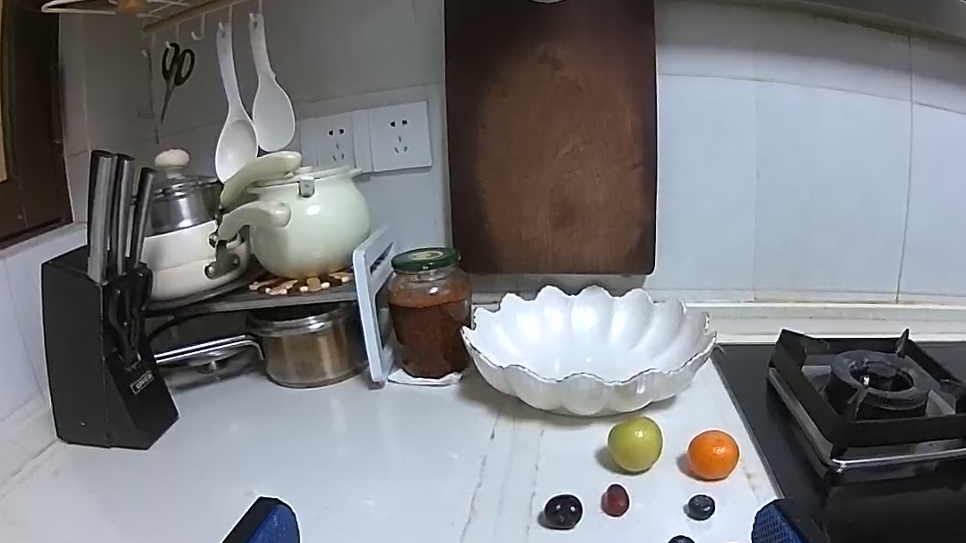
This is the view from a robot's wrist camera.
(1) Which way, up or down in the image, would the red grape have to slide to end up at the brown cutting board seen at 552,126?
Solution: up
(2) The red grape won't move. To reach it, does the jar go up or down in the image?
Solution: down
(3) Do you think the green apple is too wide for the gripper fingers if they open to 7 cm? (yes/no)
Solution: No.
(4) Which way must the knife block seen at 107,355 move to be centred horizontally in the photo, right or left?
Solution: right
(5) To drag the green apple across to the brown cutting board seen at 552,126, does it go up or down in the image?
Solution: up
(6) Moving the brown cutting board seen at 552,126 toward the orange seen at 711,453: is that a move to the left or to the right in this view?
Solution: right
